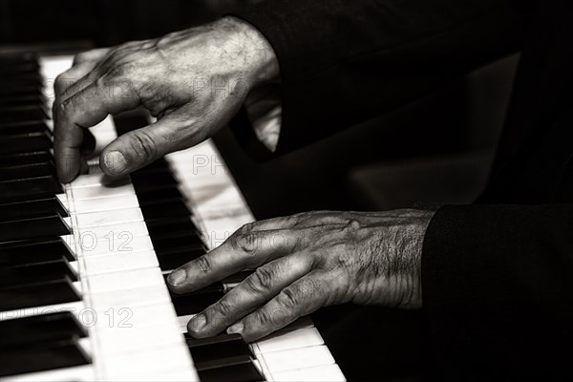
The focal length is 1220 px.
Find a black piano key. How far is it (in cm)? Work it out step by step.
Position in the image: (217, 350)
Edge pixels: (191, 352), (248, 347)
Span in pixels = √((248 - 191)² + (352 - 347)²) = 57 px
Real span ≈ 3.8 cm
Distance = focal length · real span / span in pixels = 1220 · 3.8 / 57 = 81.3 cm
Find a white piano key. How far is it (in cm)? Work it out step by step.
Position in the image: (137, 338)
Edge pixels: (97, 341), (180, 334)
Span in pixels = √((180 - 97)² + (341 - 334)²) = 83 px
Real span ≈ 5.3 cm
Distance = focal length · real span / span in pixels = 1220 · 5.3 / 83 = 77.9 cm
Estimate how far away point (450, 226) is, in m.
0.830
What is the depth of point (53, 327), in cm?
76.9
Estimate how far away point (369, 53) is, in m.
1.069
